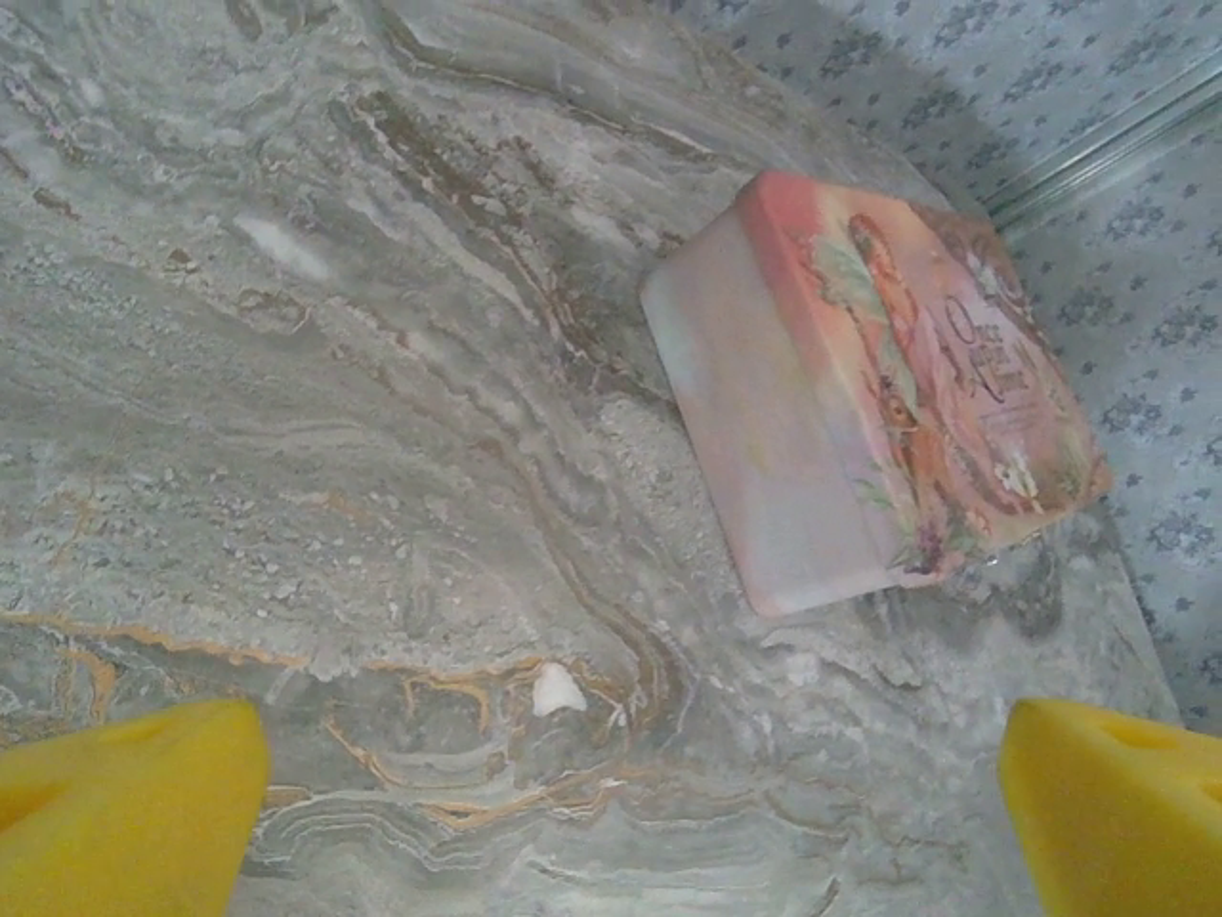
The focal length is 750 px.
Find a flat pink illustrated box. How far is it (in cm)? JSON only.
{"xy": [879, 383], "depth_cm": 29.8}
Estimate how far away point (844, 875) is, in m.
0.312
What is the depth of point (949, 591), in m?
0.442
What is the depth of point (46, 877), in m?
0.061
